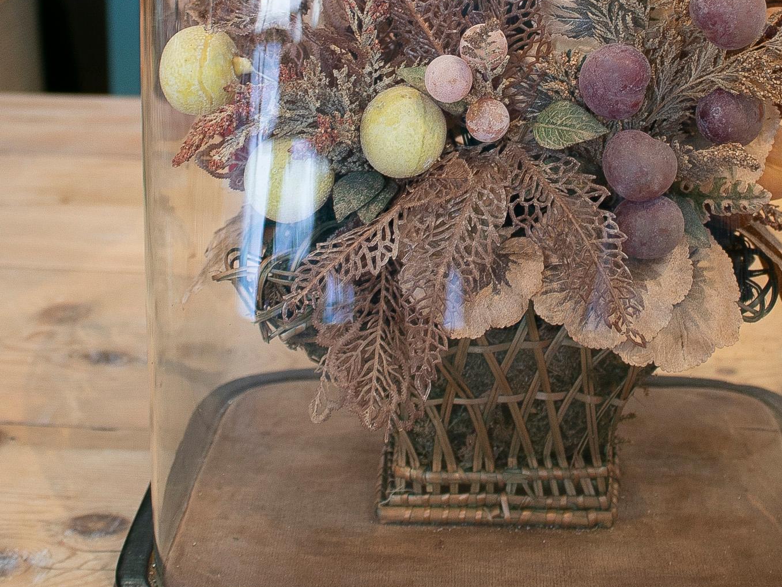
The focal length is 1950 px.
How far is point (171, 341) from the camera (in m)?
0.875
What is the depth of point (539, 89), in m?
0.767
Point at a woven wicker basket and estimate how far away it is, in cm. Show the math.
Location: (512, 436)
Edges: (378, 504), (642, 371)
Span in the image = sqrt((642 - 378)**2 + (504 - 371)**2) = 296 px
True span ~ 12.8 cm
Depth = focal length * true span / span in the image = 1950 * 12.8 / 296 = 84.3 cm
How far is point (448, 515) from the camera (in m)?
0.844
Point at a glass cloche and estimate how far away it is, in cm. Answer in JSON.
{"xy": [496, 130], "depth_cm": 75.6}
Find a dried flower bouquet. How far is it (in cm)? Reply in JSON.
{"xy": [507, 92], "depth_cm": 76.7}
